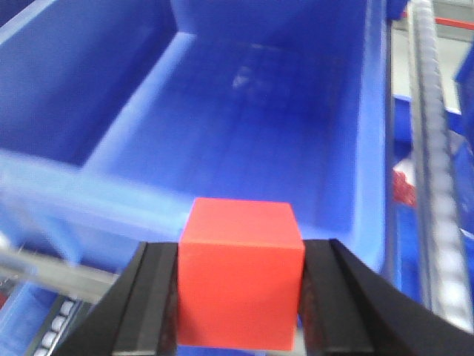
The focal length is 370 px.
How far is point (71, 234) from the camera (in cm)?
29.8
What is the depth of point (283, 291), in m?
0.10
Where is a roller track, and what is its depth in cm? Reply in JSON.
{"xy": [438, 171], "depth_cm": 48.5}
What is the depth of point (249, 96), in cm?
55.6
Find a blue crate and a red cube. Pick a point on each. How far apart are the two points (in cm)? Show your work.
Blue crate: at (244, 142), depth ≈ 49.6 cm
Red cube: at (240, 270), depth ≈ 9.9 cm
Offset across the image ≈ 6.1 cm
Depth offset = 49.6 − 9.9 = 39.7 cm
Total distance = √(offset across the image² + depth offset²) = √(6.1² + 39.7²) = 40.2 cm
